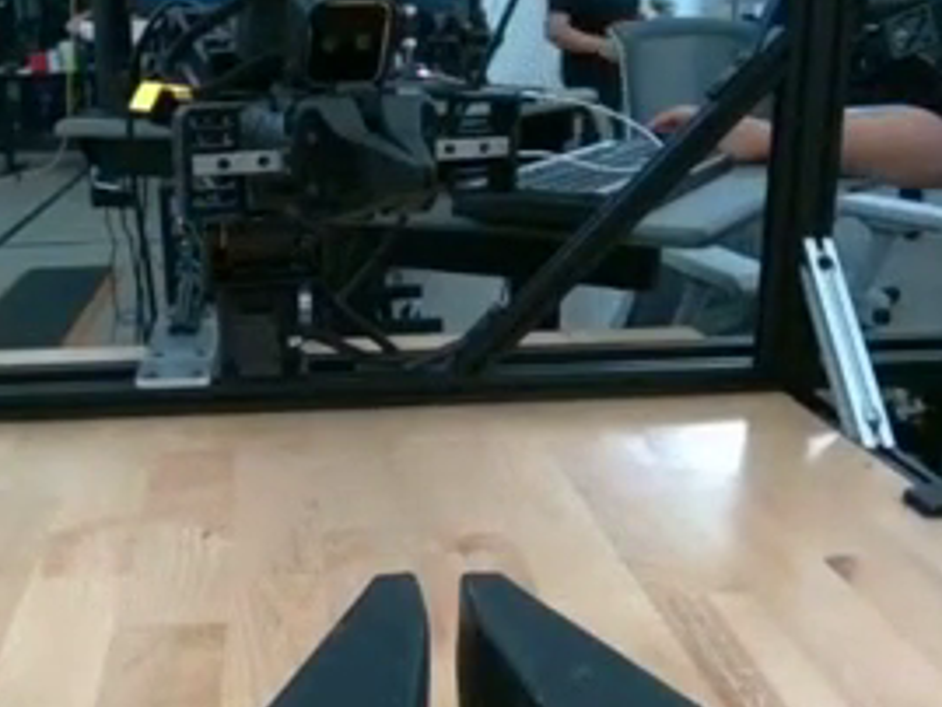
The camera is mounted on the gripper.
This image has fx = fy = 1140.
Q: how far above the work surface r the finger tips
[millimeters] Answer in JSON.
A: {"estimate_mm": 196}
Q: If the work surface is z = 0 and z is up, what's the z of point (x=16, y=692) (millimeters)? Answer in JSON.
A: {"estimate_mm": 0}
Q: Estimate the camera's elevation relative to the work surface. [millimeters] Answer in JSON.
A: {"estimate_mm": 252}
